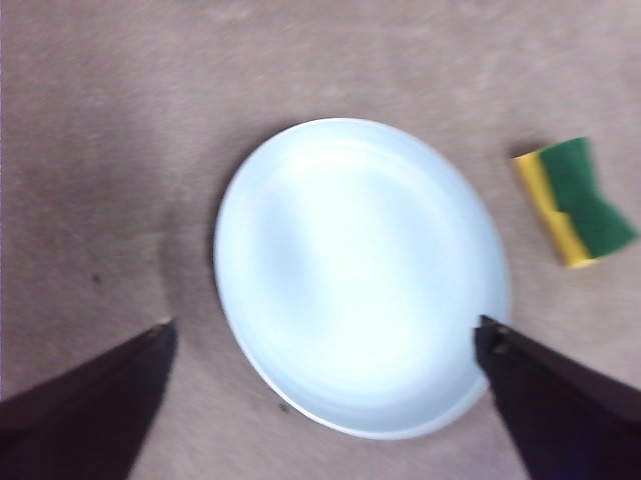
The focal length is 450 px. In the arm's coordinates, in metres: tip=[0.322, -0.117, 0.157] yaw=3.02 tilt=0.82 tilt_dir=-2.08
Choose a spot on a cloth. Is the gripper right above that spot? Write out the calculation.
Cloth: pixel (577, 201)
Spot straight below the gripper: (232, 378)
Error right in the picture ≈ 0.258 m
Error up in the picture ≈ 0.140 m
Picture right, in the arm's axes = (cos(yaw), sin(yaw)) = (cos(3.02), sin(3.02)) = (-0.993, 0.121)
Picture up, in the arm's axes = (-sin(yaw), cos(yaw)) = (-0.121, -0.993)
Move = error right × picture right + error up × picture up = 0.258 × (-0.993, 0.121) + 0.140 × (-0.121, -0.993) = (-0.273, -0.108) m
Target = tip + move = (0.322, -0.117) + (-0.273, -0.108) = (0.049, -0.225) m
Distance to move = √((-0.273)² + (-0.108)²) = 0.294 m
Lined up (within 0.02 m)? 0.294 ≥ 0.02, so no
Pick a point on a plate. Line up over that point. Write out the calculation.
Plate: pixel (360, 276)
Spot straight below the gripper: (232, 378)
Error right in the picture ≈ 0.078 m
Error up in the picture ≈ 0.068 m
Picture right, in the arm's axes = (cos(yaw), sin(yaw)) = (cos(3.02), sin(3.02)) = (-0.993, 0.121)
Picture up, in the arm's axes = (-sin(yaw), cos(yaw)) = (-0.121, -0.993)
Move = error right × picture right + error up × picture up = 0.078 × (-0.993, 0.121) + 0.068 × (-0.121, -0.993) = (-0.086, -0.058) m
Target = tip + move = (0.322, -0.117) + (-0.086, -0.058) = (0.236, -0.175) m
Distance to move = √((-0.086)² + (-0.058)²) = 0.104 m
Already lined up (within 0.02 m)? 0.104 ≥ 0.02, so no
